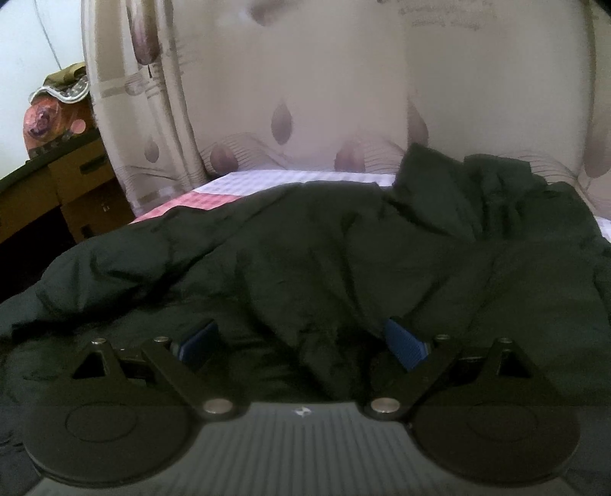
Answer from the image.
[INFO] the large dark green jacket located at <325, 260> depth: 20 centimeters
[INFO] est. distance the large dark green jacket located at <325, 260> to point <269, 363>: 8 centimeters
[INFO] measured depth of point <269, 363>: 15 centimeters
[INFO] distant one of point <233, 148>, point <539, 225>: Point <233, 148>
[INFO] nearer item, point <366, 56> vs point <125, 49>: Point <366, 56>
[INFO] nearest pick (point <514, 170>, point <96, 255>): Point <96, 255>
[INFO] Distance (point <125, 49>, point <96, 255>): 80 centimeters
